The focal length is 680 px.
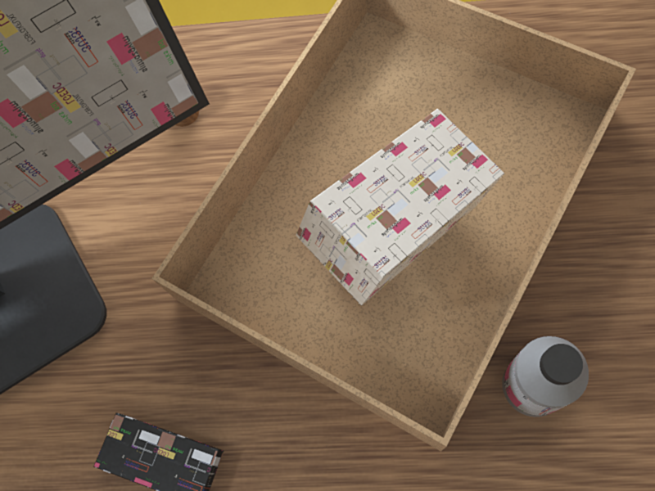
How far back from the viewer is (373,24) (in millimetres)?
783

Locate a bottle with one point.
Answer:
(545, 376)

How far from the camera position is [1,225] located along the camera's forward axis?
1.960 ft

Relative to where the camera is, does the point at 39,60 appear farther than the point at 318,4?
No

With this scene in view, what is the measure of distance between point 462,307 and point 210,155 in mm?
318

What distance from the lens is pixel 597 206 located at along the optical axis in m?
0.69

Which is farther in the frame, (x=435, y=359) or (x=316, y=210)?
(x=435, y=359)

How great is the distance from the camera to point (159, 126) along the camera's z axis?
0.61 m

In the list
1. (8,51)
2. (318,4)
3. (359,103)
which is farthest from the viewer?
(318,4)

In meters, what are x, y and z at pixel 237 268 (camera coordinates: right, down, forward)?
(-0.093, 0.024, 0.698)

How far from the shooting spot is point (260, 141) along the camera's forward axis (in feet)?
2.26

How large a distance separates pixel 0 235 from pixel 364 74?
0.43 m

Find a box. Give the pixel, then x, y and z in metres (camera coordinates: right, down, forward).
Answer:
(396, 204), at (0.059, -0.034, 0.575)

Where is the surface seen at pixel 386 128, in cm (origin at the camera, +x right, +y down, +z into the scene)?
(6.3, -12.6, 73.6)

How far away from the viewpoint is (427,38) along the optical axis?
0.77 m

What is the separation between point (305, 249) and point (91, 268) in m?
0.23

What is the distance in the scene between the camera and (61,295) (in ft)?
2.29

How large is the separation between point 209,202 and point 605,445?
426 mm

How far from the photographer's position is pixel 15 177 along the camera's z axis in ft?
1.83
